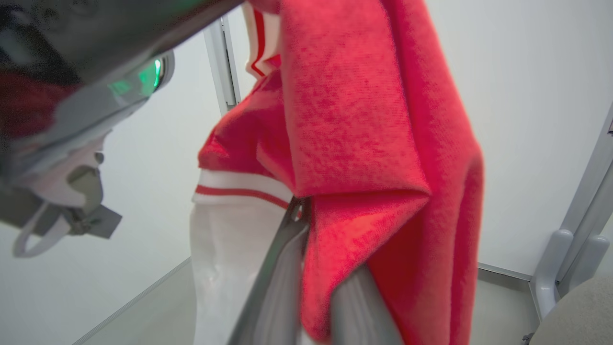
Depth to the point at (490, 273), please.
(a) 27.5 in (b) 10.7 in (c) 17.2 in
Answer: a
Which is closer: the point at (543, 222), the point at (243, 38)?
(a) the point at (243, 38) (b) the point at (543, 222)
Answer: b
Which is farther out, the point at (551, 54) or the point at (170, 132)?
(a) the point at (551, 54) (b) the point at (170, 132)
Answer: b
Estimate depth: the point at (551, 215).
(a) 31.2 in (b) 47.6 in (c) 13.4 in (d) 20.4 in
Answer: d
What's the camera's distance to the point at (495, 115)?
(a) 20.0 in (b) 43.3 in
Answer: a
